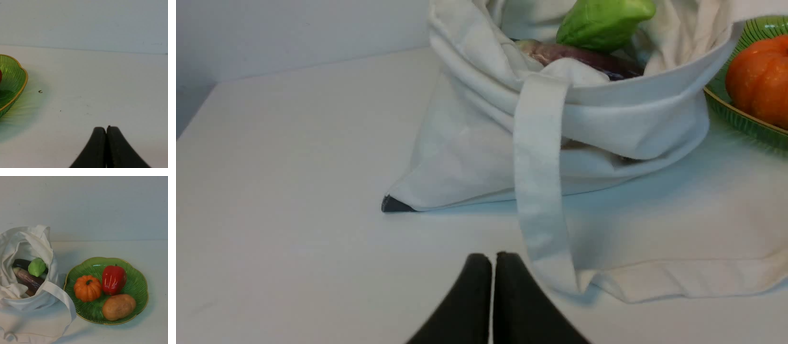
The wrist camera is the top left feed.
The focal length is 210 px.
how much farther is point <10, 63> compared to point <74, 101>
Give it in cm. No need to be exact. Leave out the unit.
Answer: 7
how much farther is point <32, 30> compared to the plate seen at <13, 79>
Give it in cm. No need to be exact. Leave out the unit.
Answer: 15
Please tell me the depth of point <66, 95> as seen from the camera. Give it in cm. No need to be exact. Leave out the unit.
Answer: 42
